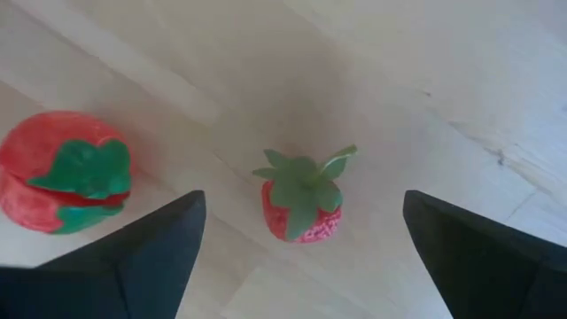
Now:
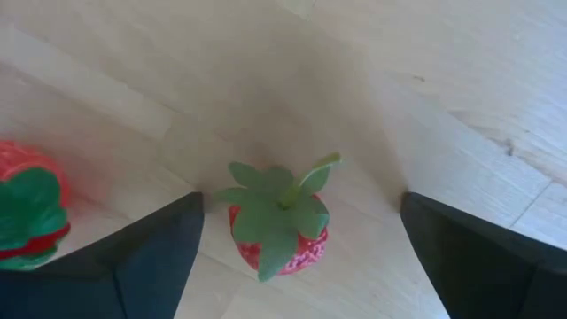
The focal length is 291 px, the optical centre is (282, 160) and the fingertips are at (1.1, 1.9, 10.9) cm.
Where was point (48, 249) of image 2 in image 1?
[118, 205]
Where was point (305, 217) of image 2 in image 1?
[325, 196]
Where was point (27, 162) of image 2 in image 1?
[111, 135]
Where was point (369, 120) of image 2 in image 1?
[383, 124]
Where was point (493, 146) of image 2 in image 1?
[487, 155]
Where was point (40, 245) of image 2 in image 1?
[114, 200]
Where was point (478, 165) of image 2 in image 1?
[474, 170]
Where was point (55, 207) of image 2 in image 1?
[125, 173]
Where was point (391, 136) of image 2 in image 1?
[399, 139]
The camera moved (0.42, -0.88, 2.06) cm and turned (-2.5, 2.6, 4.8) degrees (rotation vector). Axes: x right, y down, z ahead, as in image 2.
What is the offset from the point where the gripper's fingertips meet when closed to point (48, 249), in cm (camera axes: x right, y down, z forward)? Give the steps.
In image 1: (118, 205)
Lens distortion: small
With the camera's turn undone = (118, 205) rotated by (2.5, -2.6, -4.8) degrees = (105, 207)
Disparity in x = 105 - 48 = 57 px
Pixels from centre = 105 - 282 = -177 px
Depth = (focal length × move right - pixels from centre × move ahead) / disparity = (291 × 0.42 - (-177) × 2.06) / 57 = (122.22 - (-364.62)) / 57 = 486.84 / 57 = 8.5 cm
Right of the camera ≈ -7.0 cm
Down from the camera ≈ 2.7 cm
Offset = (right, down, depth) - fingertips = (-7.0, 2.7, 8.5) - (1.1, 1.9, 10.9) = (-8.1, 0.8, -2.4) cm
Between the fingers? no
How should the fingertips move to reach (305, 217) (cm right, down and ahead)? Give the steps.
In image 1: (325, 196)
Lens distortion: small
With the camera's turn undone = (325, 196) rotated by (2.5, -2.6, -4.8) degrees = (314, 180)
Disparity in y = 180 - 217 = -37 px
Pixels from centre = 180 - 160 = 20 px
Depth = (focal length × move down - pixels from centre × move ahead) / disparity = (291 × (-0.88) - 20 × 2.06) / (-37) = (-256.08 - 41.2) / (-37) = -297.28 / (-37) = 8.0 cm
Right of the camera = (x - centre x) × depth / focal length = (305 - 282) × 8.0 / 291 = 0.6 cm
Down from the camera = (y - centre y) × depth / focal length = (217 - 160) × 8.0 / 291 = 1.6 cm
Offset = (right, down, depth) - fingertips = (0.6, 1.6, 8.0) - (1.1, 1.9, 10.9) = (-0.5, -0.3, -2.9) cm
Between the fingers? maybe
